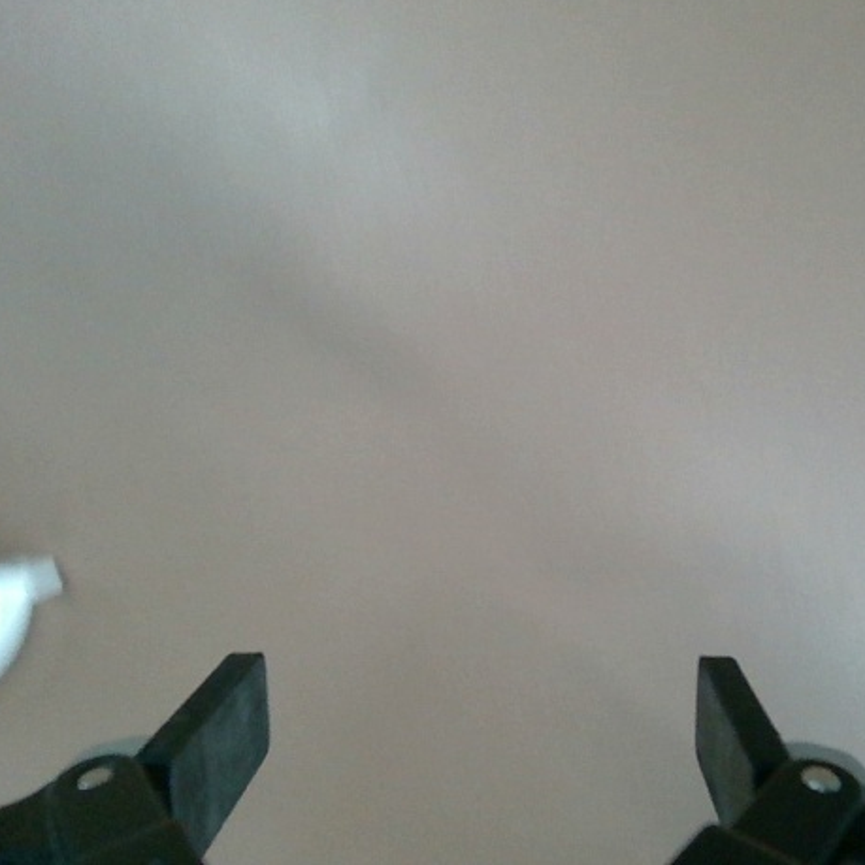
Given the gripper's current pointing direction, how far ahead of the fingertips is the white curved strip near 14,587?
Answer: ~22.3 cm.
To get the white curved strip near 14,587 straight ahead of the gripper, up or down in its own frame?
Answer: Down.
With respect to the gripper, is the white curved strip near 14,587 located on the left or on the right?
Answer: Left.
